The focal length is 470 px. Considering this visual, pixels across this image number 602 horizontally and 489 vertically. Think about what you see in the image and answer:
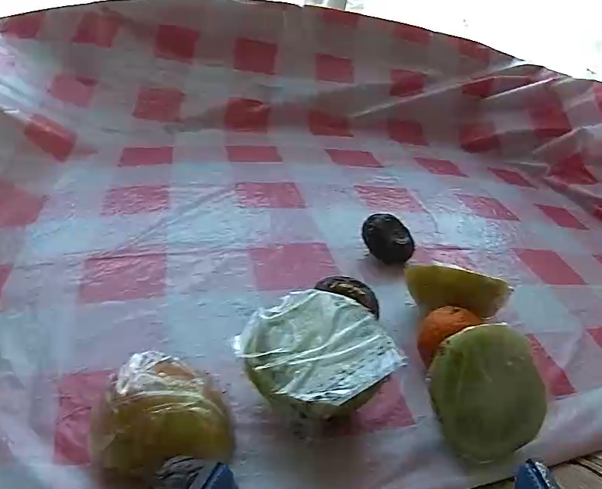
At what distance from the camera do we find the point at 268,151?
513 mm

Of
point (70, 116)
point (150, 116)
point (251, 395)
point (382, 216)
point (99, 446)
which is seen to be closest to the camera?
point (99, 446)

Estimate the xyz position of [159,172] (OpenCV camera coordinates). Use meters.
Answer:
(-0.137, -0.074, 0.436)

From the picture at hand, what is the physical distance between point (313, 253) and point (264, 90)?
13.99 inches

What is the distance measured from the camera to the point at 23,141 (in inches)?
15.29

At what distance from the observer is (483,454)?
0.18m

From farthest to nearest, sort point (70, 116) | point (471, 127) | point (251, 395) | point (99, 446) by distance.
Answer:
point (471, 127), point (70, 116), point (251, 395), point (99, 446)

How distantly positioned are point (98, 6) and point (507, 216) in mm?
594

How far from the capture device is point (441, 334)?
0.749ft

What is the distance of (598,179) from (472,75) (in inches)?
10.50

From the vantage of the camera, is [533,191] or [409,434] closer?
[409,434]

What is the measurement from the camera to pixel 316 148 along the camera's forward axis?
1.778 ft

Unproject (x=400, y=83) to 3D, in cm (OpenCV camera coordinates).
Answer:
(13.9, -24.8, 66.7)

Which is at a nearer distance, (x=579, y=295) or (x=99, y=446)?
(x=99, y=446)

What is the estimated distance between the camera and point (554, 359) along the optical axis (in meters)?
0.26

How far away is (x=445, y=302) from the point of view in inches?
9.84

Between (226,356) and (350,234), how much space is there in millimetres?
164

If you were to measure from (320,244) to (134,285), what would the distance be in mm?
138

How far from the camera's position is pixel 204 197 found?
0.39m

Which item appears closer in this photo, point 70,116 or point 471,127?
point 70,116

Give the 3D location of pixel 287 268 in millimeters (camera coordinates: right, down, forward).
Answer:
(-9, 16, 311)

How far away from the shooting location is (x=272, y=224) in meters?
0.36

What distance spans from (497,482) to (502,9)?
0.85 meters
